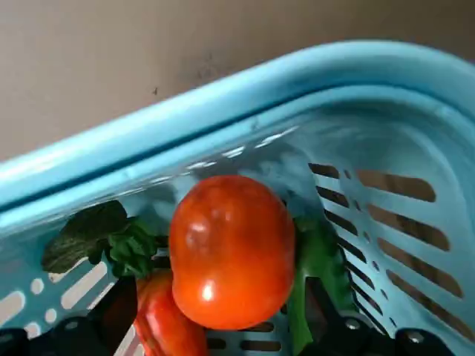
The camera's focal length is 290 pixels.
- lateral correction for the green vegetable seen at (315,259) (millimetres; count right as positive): +58
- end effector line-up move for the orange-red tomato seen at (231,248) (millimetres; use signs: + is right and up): [+5, +24]
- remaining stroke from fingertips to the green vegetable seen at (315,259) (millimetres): 29
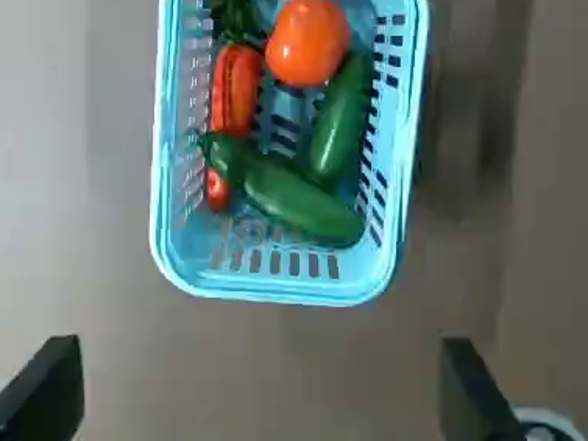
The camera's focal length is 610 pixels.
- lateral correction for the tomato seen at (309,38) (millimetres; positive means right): +17
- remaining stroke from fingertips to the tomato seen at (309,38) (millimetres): 374
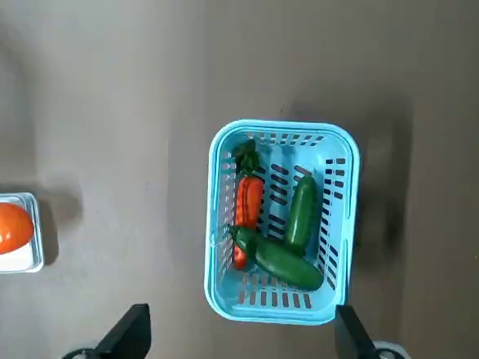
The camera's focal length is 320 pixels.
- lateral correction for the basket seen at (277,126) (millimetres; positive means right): +28
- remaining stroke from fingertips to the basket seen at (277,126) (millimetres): 271
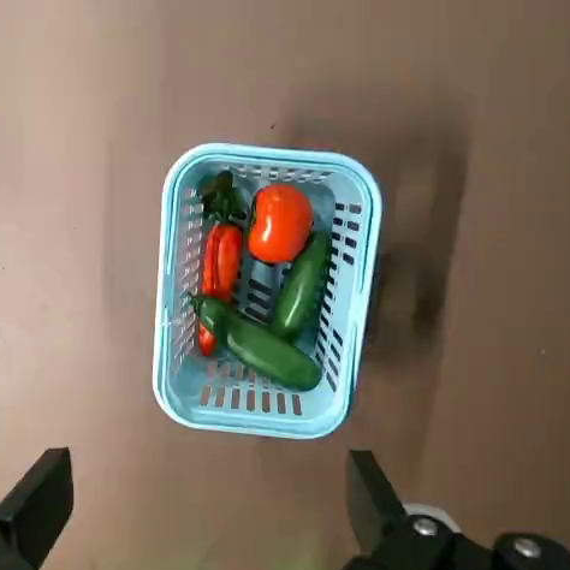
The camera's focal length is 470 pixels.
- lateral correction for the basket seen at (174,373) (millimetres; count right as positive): -60
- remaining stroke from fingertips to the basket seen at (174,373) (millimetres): 334
